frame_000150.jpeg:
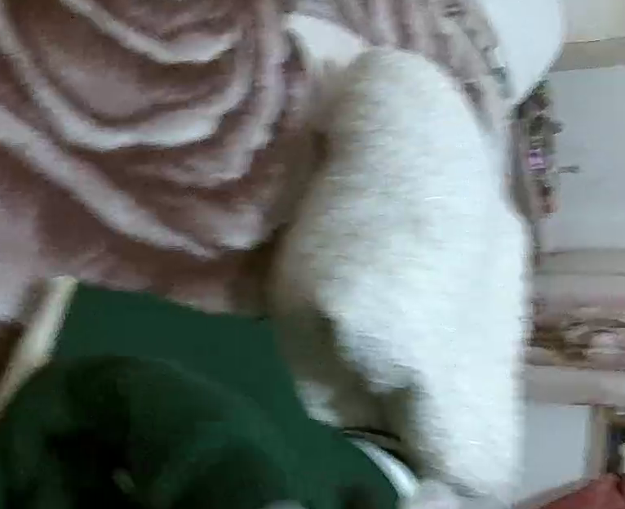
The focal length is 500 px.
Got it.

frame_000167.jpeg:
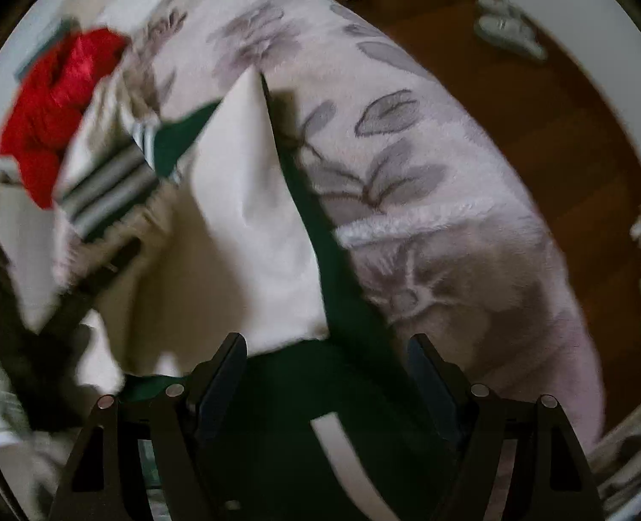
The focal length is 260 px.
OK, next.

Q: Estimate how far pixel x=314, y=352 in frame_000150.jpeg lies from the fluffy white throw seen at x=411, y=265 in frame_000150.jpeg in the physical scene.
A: approximately 63 mm
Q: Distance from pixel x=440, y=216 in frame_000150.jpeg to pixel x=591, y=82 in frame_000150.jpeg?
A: approximately 1368 mm
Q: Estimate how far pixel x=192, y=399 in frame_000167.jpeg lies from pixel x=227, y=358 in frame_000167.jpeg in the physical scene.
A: approximately 25 mm
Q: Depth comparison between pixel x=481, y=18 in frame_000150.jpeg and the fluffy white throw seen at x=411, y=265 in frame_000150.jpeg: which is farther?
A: pixel x=481, y=18 in frame_000150.jpeg
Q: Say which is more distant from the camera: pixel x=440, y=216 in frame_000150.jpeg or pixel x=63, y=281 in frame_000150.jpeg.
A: pixel x=440, y=216 in frame_000150.jpeg
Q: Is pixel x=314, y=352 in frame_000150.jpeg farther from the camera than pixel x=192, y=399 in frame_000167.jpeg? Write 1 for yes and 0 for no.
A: 1
